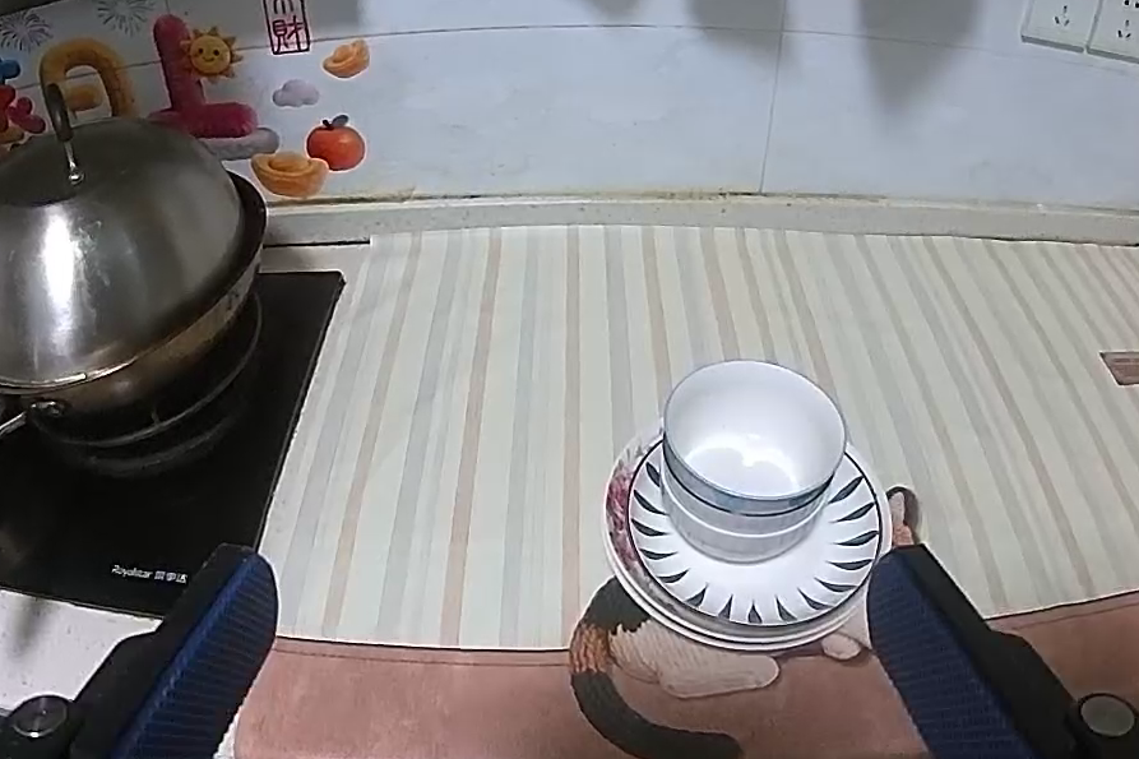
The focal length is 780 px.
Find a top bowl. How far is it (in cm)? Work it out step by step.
Pixel: (756, 444)
Edges: (663, 438), (845, 438)
Size in the image = 845 - 663 = 182 px
Real size ≈ 12.0 cm
Distance from the camera = focal length × real size / size in the image = 780 × 12.0 / 182 = 51.4 cm
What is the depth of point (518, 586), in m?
0.53
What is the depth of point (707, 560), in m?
0.51
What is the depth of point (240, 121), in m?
0.77
